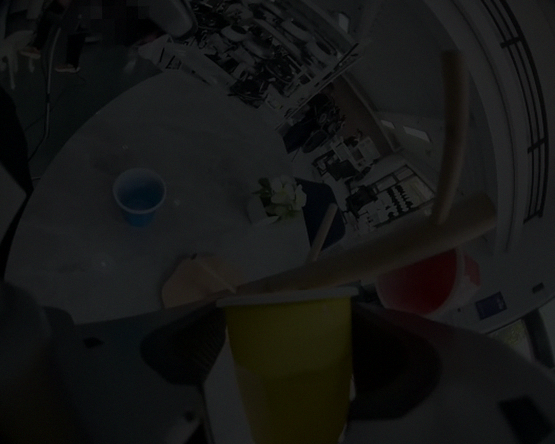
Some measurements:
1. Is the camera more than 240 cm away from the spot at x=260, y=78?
No
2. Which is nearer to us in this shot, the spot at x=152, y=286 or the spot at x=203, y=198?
The spot at x=152, y=286
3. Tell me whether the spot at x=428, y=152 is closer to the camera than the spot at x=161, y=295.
No
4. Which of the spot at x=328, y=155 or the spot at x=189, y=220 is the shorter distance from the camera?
The spot at x=189, y=220
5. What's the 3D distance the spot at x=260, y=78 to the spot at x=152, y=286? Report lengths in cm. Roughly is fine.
175 cm
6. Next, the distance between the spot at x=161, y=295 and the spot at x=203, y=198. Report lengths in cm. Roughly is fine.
21 cm
